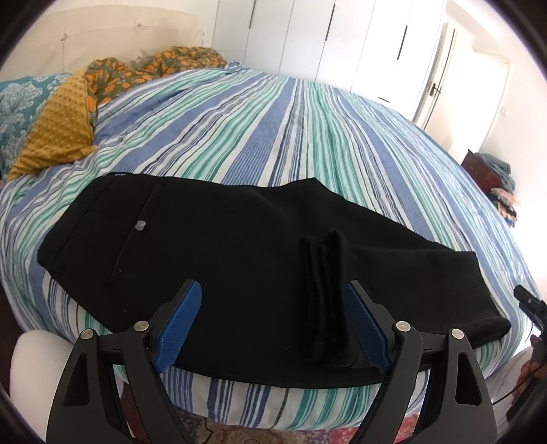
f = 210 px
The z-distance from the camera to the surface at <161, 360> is 5.6 cm.
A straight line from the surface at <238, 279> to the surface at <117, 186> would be 17.0 cm long.
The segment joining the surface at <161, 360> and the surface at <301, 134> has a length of 50.1 cm.
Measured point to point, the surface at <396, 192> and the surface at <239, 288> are 36.7 cm apart.
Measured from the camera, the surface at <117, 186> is 18.8 cm away.
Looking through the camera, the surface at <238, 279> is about 17.5 cm away.
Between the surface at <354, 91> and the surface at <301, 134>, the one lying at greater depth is the surface at <354, 91>.
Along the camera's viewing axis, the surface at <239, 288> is 16.9 cm out.
